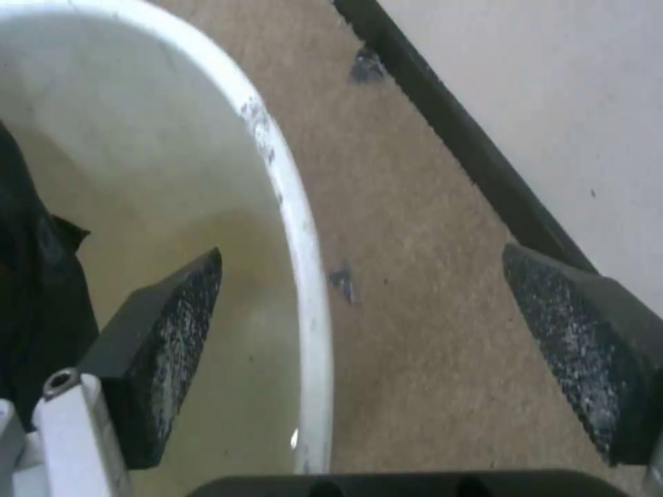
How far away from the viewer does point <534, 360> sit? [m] About 0.349 metres
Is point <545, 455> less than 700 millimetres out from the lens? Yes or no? Yes
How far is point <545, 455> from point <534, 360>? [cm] About 6.9 centimetres
